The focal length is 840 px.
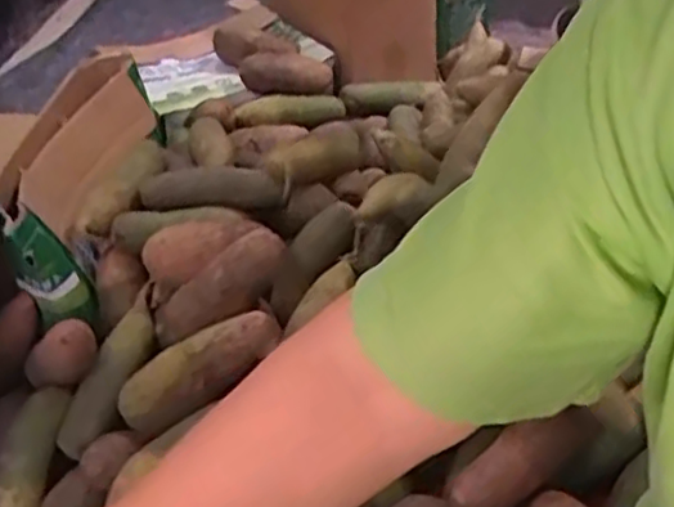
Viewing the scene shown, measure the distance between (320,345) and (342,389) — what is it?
0.023 meters

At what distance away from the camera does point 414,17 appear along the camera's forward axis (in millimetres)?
1599

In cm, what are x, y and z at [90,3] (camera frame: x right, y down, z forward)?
(-64.9, -65.9, 222.7)

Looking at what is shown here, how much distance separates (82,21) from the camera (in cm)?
212.9

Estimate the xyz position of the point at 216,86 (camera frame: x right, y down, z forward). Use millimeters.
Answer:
(-205, -283, 1433)

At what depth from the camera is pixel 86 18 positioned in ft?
7.086

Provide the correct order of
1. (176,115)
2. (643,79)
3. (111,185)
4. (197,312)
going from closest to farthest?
(643,79) → (197,312) → (111,185) → (176,115)

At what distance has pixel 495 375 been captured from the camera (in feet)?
1.106

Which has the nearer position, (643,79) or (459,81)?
(643,79)

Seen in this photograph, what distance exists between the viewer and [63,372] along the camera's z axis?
90.1 centimetres

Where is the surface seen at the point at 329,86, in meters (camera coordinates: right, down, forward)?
(-0.013, -0.303, 1.530)

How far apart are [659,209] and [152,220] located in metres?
0.838

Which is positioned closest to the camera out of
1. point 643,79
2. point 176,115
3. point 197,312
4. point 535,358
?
point 643,79

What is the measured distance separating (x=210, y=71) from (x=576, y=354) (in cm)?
126.5

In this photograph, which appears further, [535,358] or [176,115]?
[176,115]

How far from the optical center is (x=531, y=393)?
355 millimetres

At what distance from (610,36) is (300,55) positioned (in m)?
1.270

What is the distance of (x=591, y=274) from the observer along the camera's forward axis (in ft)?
0.959

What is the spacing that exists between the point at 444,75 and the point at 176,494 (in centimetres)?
132.2

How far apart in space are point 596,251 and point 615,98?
0.054 metres

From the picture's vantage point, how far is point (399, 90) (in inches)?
61.10

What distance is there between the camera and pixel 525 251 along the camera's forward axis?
0.296 m

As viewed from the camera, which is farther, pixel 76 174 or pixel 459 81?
pixel 459 81
